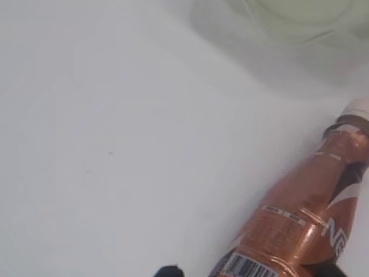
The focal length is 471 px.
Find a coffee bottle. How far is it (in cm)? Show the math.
Pixel: (301, 237)
Edges: (268, 190), (346, 242)
Size in pixels = √((346 - 268)² + (242 - 190)²) = 94 px
Actual size ≈ 5.3 cm
Distance = focal length · actual size / size in pixels = 471 · 5.3 / 94 = 26.6 cm
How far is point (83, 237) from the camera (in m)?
0.29
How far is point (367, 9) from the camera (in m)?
0.39
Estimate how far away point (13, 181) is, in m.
0.29
